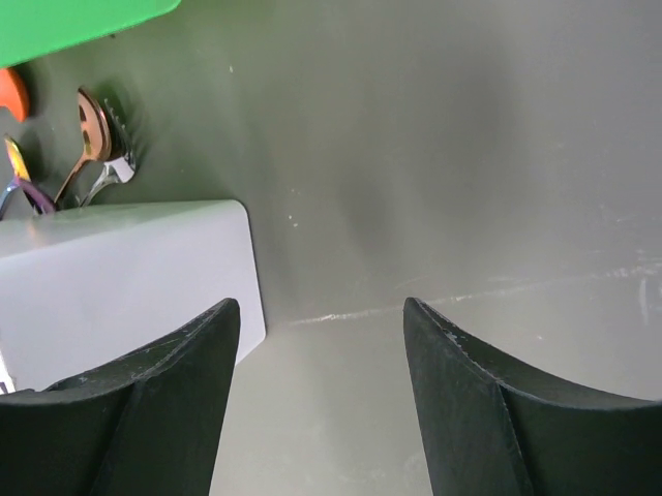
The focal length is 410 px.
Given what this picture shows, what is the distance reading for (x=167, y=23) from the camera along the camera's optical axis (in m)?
0.221

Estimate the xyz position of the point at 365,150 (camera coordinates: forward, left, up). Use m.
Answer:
(0.195, -0.017, 0.049)

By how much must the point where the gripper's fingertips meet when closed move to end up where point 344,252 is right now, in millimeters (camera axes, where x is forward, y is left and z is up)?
(66, -11, 20)

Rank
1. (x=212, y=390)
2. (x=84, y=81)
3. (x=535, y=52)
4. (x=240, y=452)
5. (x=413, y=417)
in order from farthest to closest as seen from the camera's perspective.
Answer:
(x=240, y=452)
(x=84, y=81)
(x=413, y=417)
(x=535, y=52)
(x=212, y=390)

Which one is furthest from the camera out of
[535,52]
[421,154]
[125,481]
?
[421,154]

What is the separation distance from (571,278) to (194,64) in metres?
0.217

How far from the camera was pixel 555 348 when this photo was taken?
7.22 inches

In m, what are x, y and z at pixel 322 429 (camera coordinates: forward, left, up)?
(0.259, 0.006, -0.114)

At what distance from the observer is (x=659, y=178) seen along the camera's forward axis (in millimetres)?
150

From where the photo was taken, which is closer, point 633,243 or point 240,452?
point 633,243

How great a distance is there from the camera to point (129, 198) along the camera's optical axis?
0.272 m

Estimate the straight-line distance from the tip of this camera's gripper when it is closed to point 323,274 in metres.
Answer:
0.076

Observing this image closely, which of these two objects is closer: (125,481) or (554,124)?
(125,481)

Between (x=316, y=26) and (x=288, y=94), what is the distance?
34 mm

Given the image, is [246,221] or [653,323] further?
[246,221]

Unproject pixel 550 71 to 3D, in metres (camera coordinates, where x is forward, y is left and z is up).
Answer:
(0.155, -0.085, 0.069)

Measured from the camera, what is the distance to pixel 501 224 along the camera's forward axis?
0.179 metres

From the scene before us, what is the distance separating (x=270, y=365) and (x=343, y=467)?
0.082 metres

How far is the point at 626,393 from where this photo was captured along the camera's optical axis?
17.6 centimetres

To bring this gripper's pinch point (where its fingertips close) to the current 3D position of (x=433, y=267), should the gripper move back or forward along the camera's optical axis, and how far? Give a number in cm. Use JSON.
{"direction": "forward", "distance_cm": 4.8}

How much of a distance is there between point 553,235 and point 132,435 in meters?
0.169

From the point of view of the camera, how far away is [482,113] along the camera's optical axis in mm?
169

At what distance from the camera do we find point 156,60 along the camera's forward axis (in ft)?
0.759

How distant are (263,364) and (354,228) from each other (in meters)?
0.116

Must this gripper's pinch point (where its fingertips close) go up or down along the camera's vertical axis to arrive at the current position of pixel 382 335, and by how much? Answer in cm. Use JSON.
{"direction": "down", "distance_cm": 2.5}

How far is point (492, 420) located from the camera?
0.070 m

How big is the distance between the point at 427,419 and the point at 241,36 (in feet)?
0.641
